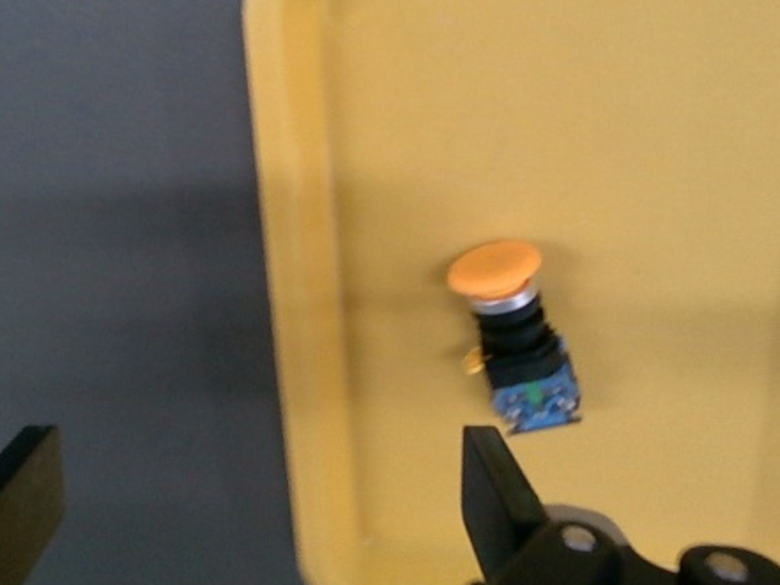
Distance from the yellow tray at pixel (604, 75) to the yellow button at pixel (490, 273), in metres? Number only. 0.092
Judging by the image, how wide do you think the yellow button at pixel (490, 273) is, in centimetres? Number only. 3.5
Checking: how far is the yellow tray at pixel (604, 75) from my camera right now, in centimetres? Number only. 27.4
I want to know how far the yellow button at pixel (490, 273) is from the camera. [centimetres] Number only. 28.0
